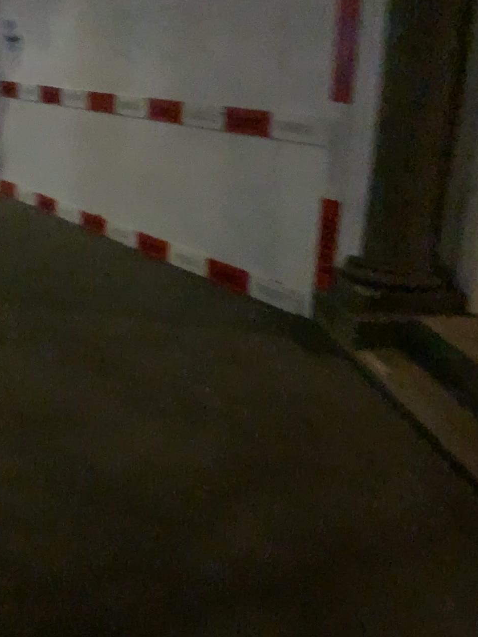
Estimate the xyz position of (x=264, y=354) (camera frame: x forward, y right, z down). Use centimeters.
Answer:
(394, 12, 18)

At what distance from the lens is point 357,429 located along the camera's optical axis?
3.16 metres

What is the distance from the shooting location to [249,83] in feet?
15.5

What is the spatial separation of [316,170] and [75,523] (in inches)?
103

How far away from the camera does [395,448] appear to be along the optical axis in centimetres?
301

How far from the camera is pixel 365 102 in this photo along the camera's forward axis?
156 inches

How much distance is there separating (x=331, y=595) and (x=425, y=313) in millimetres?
2095

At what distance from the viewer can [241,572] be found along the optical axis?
2.24 m

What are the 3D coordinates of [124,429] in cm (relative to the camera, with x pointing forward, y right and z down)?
(309, -44, 42)

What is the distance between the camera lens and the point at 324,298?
4.26m

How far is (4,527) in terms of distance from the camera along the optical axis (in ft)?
7.88

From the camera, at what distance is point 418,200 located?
3865mm

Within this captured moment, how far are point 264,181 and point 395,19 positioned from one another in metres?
1.35

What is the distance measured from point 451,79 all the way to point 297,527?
91.8 inches

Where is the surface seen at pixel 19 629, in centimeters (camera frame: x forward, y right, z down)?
(199, -53, 75)

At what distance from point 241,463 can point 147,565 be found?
2.29 feet

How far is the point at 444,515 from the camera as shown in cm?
257
